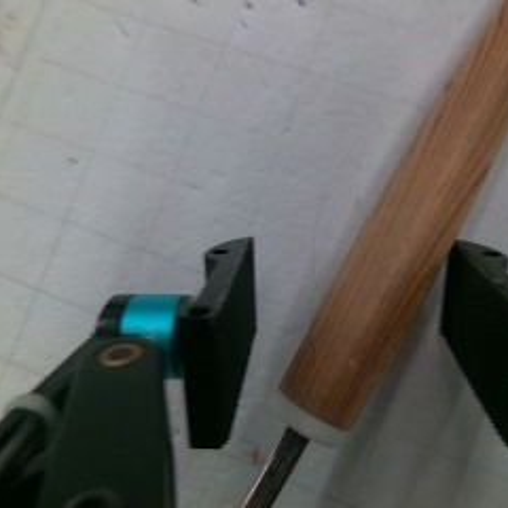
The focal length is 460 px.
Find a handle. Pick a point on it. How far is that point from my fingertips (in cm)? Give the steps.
Where the fingertips would meet: at (348, 280), depth ~ 11.2 cm
Handle: at (365, 318), depth ~ 8.7 cm
Ahead = object depth - fingertip depth = 8.7 - 11.2 = -2.5 cm
Right of the fingertips ~ 0.1 cm
Down from the fingertips ~ 0.6 cm
Straight-line distance = sqrt(ahead**2 + right**2 + down**2) = sqrt((-2.5)**2 + 0.1**2 + 0.6**2) = 2.6 cm
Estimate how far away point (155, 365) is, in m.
0.063
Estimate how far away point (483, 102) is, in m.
0.097
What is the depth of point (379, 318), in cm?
8.7
